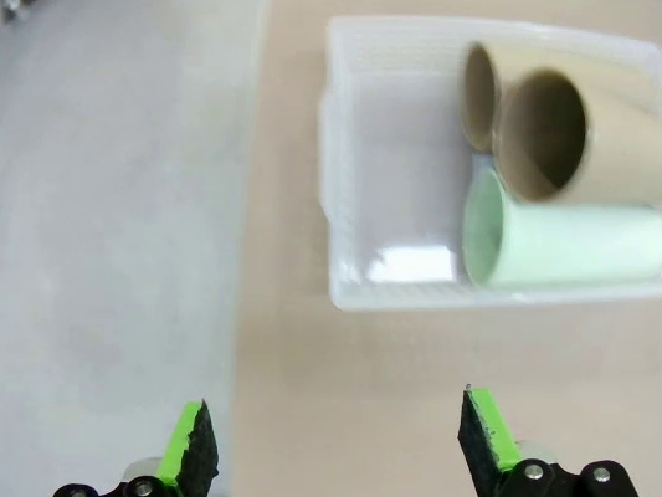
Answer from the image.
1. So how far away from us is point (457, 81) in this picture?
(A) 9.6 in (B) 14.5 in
B
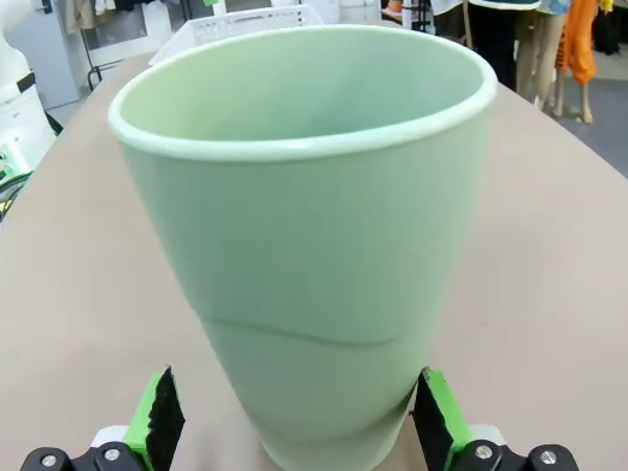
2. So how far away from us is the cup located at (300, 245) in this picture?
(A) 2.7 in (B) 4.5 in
A
